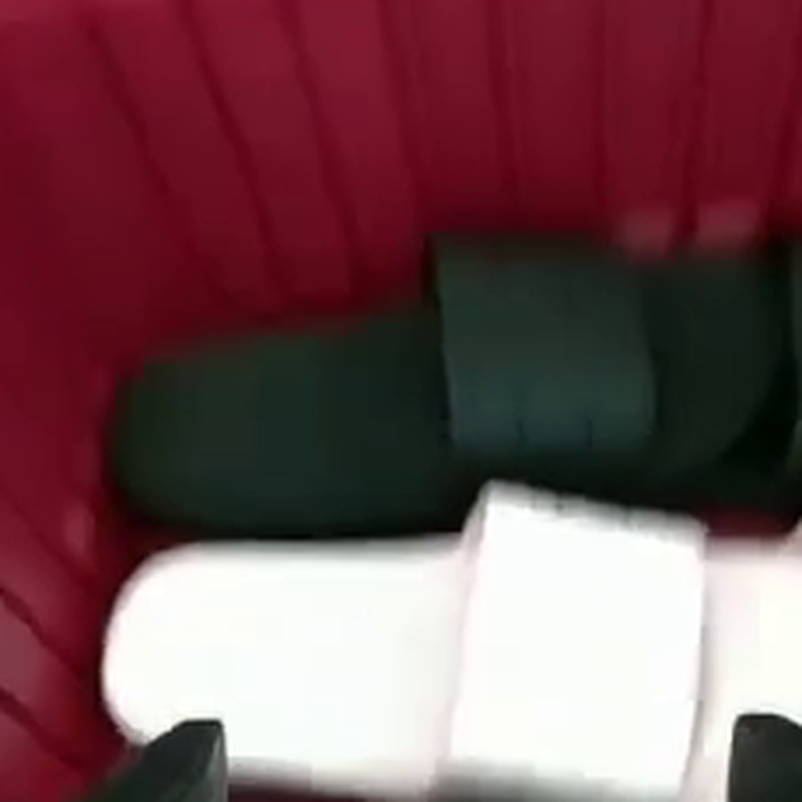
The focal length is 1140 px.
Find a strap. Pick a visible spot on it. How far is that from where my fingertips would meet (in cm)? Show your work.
Where the fingertips would meet: at (481, 756), depth ≈ 11.0 cm
Strap: at (551, 365), depth ≈ 37.9 cm
Forward = object depth - fingertip depth = 37.9 - 11.0 = 26.9 cm
Right of the fingertips ≈ 4.8 cm
Down from the fingertips ≈ -8.3 cm
Straight-line distance = sqrt(forward^2 + right^2 + down^2) = sqrt(26.9^2 + 4.8^2 + (-8.3)^2) = 28.6 cm
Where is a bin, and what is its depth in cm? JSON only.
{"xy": [183, 113], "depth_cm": 39.2}
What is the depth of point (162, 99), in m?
0.386
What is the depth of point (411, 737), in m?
0.355
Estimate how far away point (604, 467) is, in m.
0.388
